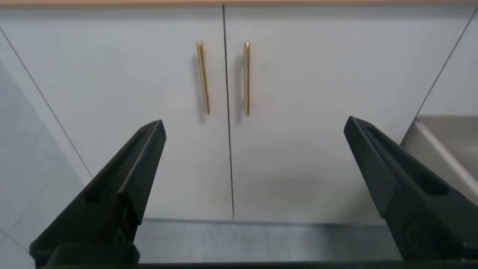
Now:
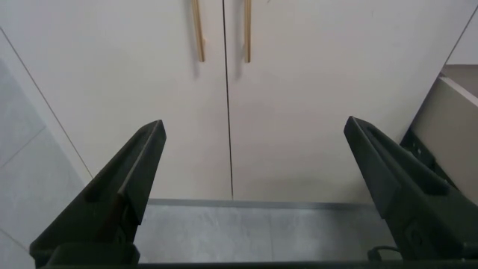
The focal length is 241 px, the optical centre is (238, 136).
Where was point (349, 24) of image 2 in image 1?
[335, 84]
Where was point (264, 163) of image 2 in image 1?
[262, 190]
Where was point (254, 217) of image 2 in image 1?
[253, 233]
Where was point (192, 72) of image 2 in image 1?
[198, 119]
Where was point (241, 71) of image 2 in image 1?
[242, 118]
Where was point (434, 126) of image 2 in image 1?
hidden
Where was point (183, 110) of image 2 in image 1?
[190, 148]
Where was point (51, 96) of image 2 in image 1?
[73, 136]
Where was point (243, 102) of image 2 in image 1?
[243, 142]
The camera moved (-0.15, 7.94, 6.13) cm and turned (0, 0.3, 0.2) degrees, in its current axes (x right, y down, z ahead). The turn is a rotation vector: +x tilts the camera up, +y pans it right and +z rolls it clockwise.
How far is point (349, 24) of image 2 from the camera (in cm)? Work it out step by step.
Match in image 1: (335, 84)
Lens distortion: small
With the camera's turn undone = (335, 84) rotated by (0, -0.3, -0.2) degrees = (333, 84)
Parallax in y = 84 - 24 = 60 px
Pixels from centre = 84 - 136 = -52 px
Depth = (focal length * move down - pixels from centre * move ahead) / parallax = (241 * 7.94 - (-52) * 6.13) / 60 = (1913.54 - (-318.76)) / 60 = 2232.3 / 60 = 37.2 cm
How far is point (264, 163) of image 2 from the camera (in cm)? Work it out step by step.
Match in image 1: (262, 190)
Lens distortion: small
With the camera's turn undone = (262, 190) rotated by (0, -0.3, -0.2) degrees = (261, 190)
Parallax in y = 190 - 163 = 27 px
Pixels from centre = 190 - 136 = 54 px
Depth = (focal length * move down - pixels from centre * move ahead) / parallax = (241 * 7.94 - 54 * 6.13) / 27 = (1913.54 - 331.02) / 27 = 1582.52 / 27 = 58.6 cm
